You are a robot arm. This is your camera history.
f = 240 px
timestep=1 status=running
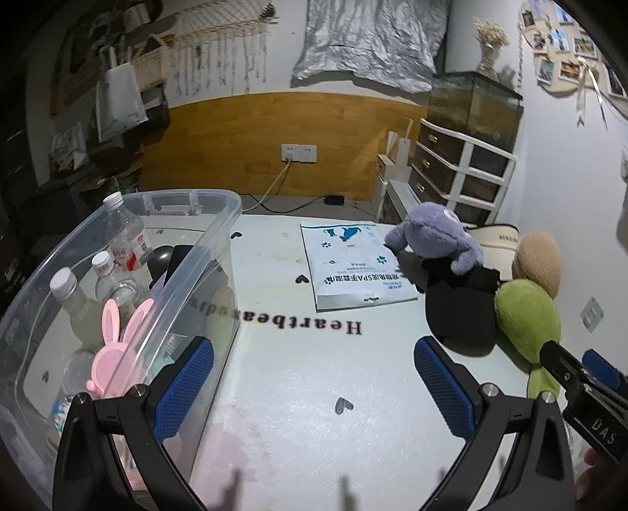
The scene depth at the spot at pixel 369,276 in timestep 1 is 45 cm.
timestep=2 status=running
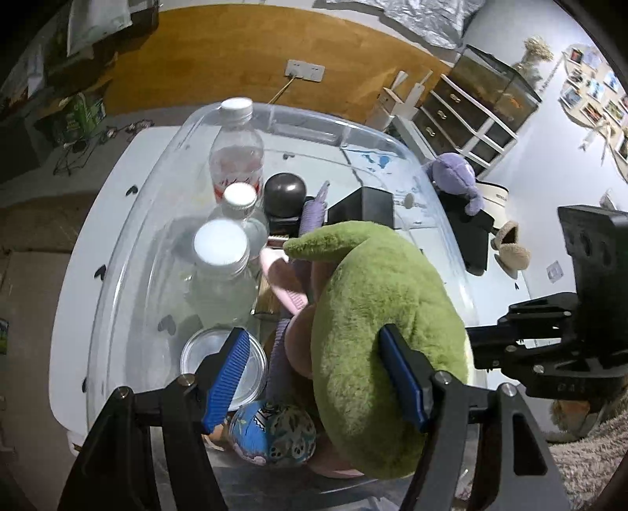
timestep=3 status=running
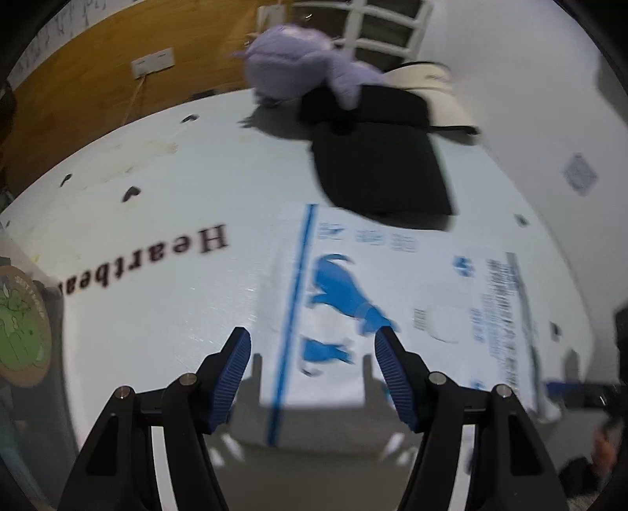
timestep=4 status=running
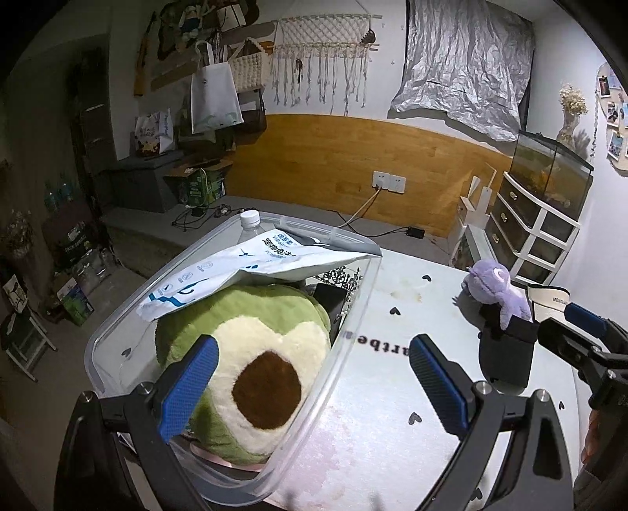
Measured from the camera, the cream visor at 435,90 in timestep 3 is 31 cm away.
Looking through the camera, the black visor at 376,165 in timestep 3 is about 21 cm away.
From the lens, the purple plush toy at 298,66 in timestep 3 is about 19 cm away.
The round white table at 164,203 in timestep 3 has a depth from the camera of 21 cm.
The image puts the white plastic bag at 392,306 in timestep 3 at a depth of 18 cm.
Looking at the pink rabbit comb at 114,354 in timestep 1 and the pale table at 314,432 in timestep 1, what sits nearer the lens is the pink rabbit comb.
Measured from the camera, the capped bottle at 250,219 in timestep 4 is 36 cm away.
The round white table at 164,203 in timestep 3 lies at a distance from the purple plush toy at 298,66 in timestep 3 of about 20 cm.
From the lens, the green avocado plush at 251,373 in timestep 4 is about 15 cm away.
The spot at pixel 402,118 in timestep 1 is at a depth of 86 cm.
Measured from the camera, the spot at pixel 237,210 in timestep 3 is 21 cm away.
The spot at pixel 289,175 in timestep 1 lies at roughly 109 cm from the camera.
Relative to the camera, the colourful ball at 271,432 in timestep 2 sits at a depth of 16 cm.
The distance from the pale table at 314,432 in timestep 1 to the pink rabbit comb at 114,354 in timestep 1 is 25 cm.
